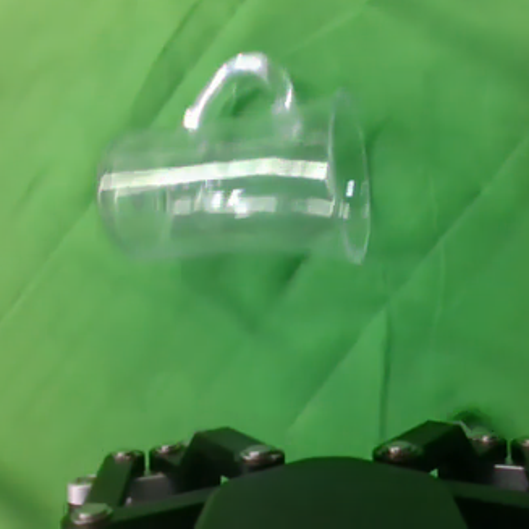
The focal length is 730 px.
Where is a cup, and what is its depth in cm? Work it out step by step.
Pixel: (201, 180)
Edges: (107, 152), (364, 160)
Apparent span = √((364 − 107)² + (160 − 152)²) = 257 px
True span ≈ 15.2 cm
Distance from the camera = focal length × true span ÷ apparent span = 730 × 15.2 ÷ 257 = 43.2 cm
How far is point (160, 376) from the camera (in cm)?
44.5
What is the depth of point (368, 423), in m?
0.43
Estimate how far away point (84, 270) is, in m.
0.45
